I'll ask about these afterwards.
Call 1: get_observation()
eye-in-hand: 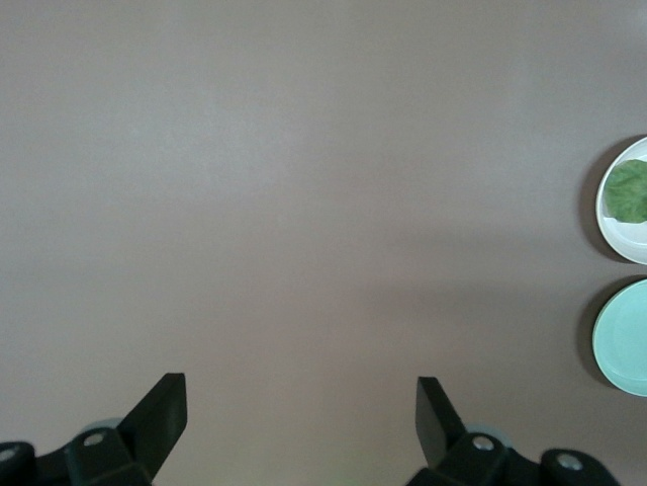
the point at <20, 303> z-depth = 64.4 centimeters
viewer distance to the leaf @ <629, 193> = 58.8 centimeters
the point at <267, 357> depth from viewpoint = 65.1 centimeters
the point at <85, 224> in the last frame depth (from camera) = 62.2 centimeters
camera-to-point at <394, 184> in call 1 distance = 60.4 centimeters
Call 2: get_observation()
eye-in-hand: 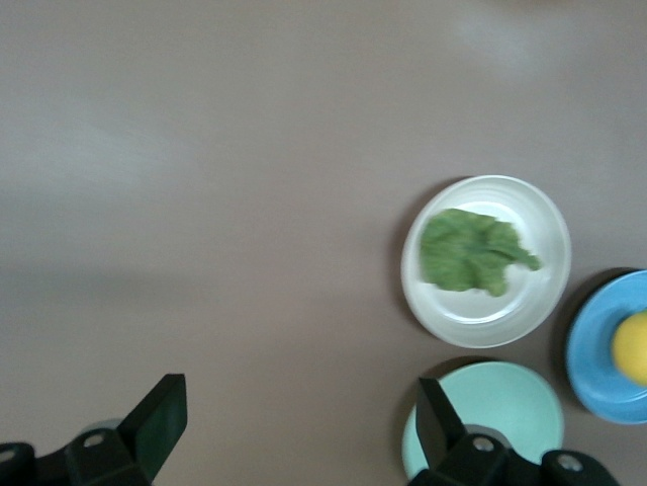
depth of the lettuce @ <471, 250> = 44.2 centimeters
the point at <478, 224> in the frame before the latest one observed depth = 61.2 centimeters
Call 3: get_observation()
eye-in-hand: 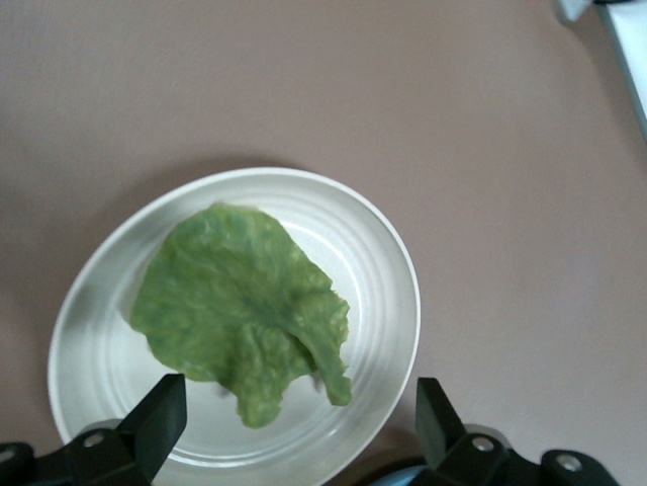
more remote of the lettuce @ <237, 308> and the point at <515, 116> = the point at <515, 116>
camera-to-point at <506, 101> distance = 27.9 centimeters
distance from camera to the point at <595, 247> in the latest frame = 36.5 centimeters
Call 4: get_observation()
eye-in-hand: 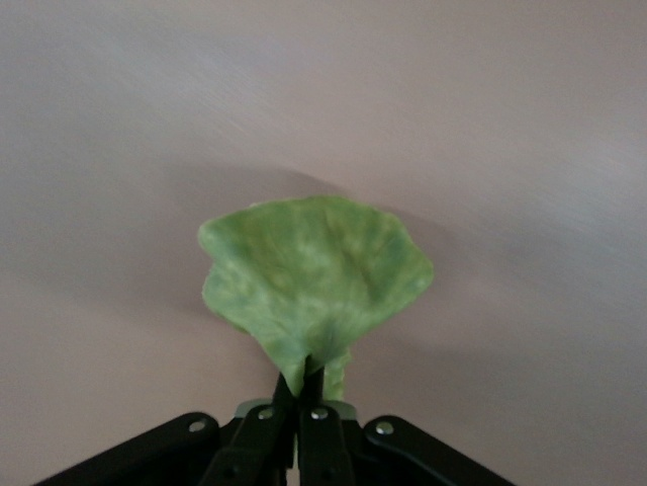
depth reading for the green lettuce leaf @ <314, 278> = 14.6 centimeters
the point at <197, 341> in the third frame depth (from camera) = 20.4 centimeters
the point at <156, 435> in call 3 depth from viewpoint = 12.4 centimeters
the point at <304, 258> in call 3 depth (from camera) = 22.5 centimeters
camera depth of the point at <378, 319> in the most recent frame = 15.3 centimeters
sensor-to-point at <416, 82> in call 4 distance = 16.6 centimeters
